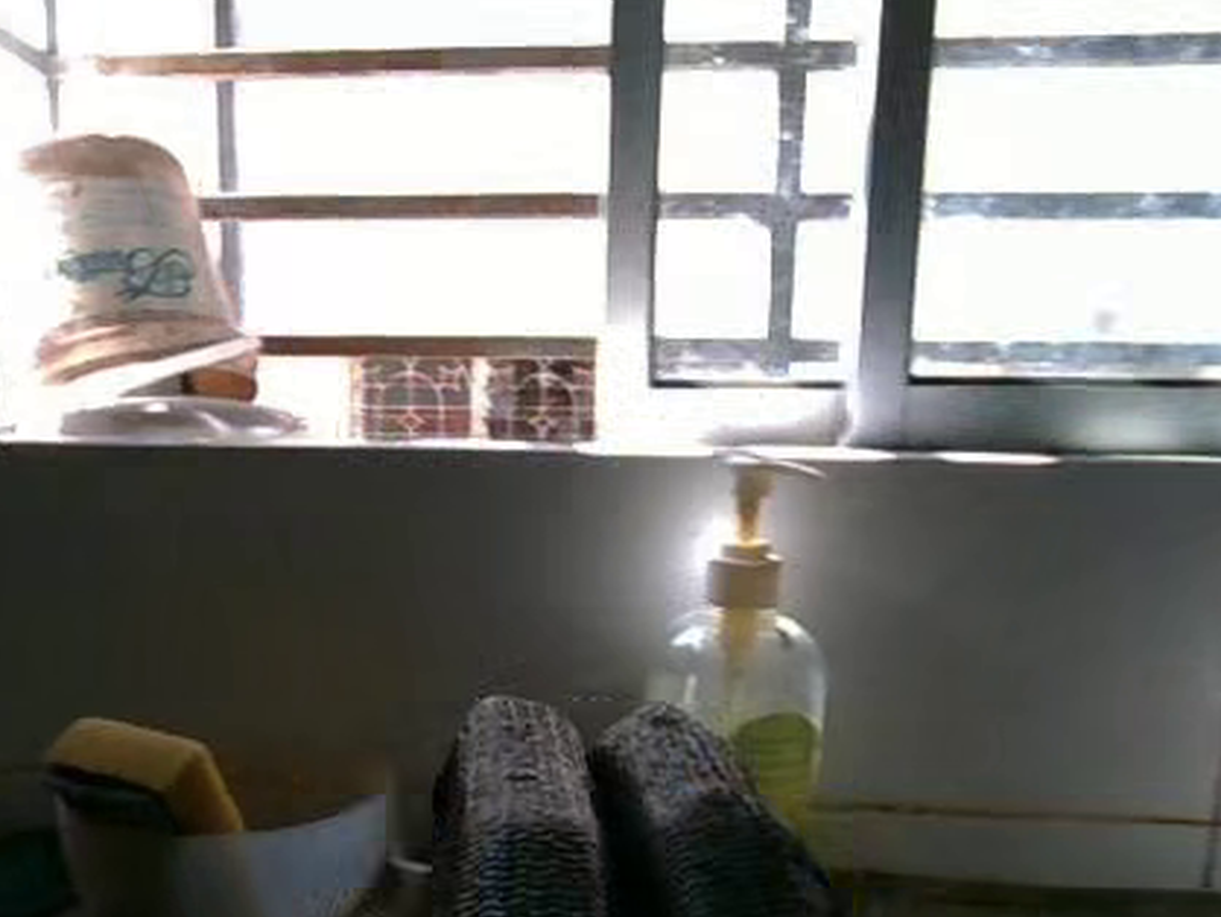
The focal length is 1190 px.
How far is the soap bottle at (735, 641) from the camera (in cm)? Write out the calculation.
Real span ≈ 5.8 cm
Edge pixels: (670, 638), (819, 647)
Span in the image = √((819 - 670)² + (647 - 638)²) = 149 px
Depth = focal length · real span / span in the image = 1190 · 5.8 / 149 = 46.3 cm
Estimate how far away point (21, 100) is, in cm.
79.0
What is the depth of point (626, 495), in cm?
51.9
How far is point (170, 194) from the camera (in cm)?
78.7
